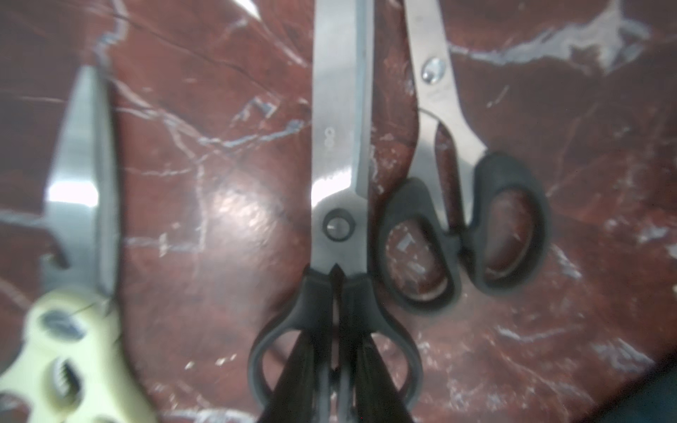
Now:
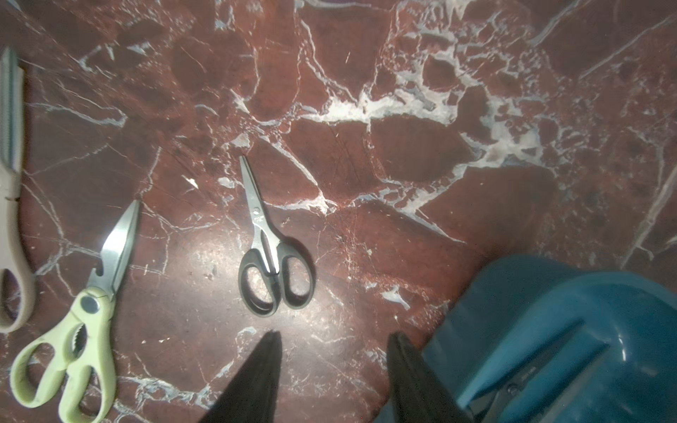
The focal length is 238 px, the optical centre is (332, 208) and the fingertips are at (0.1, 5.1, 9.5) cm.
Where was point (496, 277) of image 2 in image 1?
out of view
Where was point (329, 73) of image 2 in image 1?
out of view
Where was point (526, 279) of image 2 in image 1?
out of view
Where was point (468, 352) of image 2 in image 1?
out of view
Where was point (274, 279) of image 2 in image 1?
[462, 240]
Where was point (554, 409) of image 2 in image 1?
out of view
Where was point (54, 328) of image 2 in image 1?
[15, 367]
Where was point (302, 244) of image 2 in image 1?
[520, 156]
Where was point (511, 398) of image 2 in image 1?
out of view
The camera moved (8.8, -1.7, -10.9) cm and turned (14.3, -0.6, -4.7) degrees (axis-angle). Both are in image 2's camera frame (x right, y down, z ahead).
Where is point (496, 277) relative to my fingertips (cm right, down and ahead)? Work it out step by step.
Match in image 1: out of view, so can't triangulate
Estimated depth ≈ 16.2 cm
Right of the camera ≈ 11.2 cm
Down from the camera ≈ 4.4 cm
Offset = (right, down, depth) − fingertips = (11.2, 4.4, 16.2) − (0.1, 5.1, 9.5) = (11.1, -0.7, 6.7) cm
Between the fingers? no
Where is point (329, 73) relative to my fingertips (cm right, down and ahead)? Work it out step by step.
Match in image 1: out of view, so can't triangulate
Estimated depth ≈ 16.9 cm
Right of the camera ≈ -0.2 cm
Down from the camera ≈ -8.9 cm
Offset = (right, down, depth) − fingertips = (-0.2, -8.9, 16.9) − (0.1, 5.1, 9.5) = (-0.3, -14.0, 7.4) cm
Between the fingers? no
